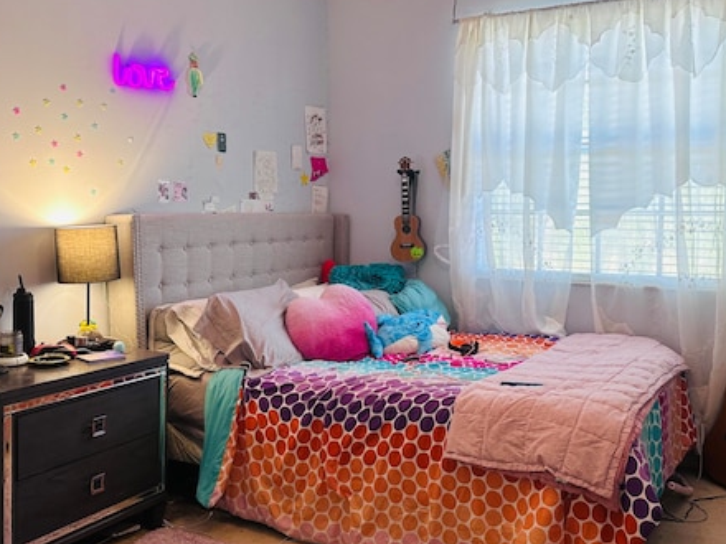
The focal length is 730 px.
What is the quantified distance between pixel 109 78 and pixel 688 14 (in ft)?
8.79

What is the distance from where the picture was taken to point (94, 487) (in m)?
2.62

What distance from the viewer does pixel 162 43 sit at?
3.37 meters

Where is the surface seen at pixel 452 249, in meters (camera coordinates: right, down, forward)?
(0.50, -0.12, 4.00)

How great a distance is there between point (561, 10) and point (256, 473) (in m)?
2.69

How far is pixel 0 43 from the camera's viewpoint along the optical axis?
8.89 ft

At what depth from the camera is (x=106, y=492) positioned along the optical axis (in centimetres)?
267

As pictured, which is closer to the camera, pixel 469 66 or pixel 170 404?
pixel 170 404

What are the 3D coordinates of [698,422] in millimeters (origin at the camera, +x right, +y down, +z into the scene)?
(1595, 717, 3393)

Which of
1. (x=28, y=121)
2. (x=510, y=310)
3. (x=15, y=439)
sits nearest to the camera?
(x=15, y=439)

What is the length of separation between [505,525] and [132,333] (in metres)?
1.72

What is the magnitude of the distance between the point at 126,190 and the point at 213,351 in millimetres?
820

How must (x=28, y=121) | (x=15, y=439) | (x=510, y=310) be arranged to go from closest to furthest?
(x=15, y=439), (x=28, y=121), (x=510, y=310)

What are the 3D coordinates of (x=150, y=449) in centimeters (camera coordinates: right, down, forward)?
(-81, 68, 284)

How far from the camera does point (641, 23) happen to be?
3487 mm

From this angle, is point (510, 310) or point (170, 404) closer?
point (170, 404)

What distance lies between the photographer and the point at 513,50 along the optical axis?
3.81 metres

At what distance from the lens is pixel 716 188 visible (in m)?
3.37

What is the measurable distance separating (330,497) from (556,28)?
256 cm

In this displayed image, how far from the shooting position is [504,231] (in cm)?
391

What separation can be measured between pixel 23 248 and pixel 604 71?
2.78 metres

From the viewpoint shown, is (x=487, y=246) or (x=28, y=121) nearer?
(x=28, y=121)

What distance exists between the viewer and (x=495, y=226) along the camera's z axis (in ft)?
12.9
